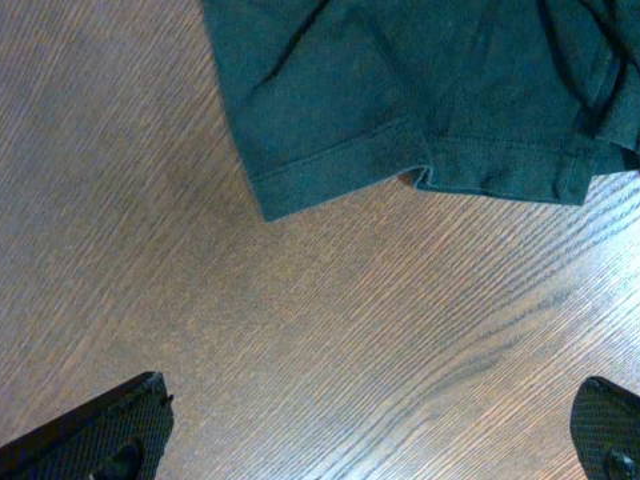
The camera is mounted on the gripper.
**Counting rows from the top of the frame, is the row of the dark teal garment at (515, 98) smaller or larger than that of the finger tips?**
The row number is smaller for the dark teal garment at (515, 98).

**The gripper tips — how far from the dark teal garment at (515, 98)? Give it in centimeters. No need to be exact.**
Measured from the fingertips, the dark teal garment is 16 cm away.

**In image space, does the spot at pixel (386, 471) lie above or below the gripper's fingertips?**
In the picture, the spot at pixel (386, 471) is below the gripper's fingertips.

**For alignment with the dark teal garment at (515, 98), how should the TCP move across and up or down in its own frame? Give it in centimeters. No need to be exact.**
The in-plane displacement from the gripper axis to the dark teal garment at (515, 98) amounts to 6 cm to the right and 5 cm up.

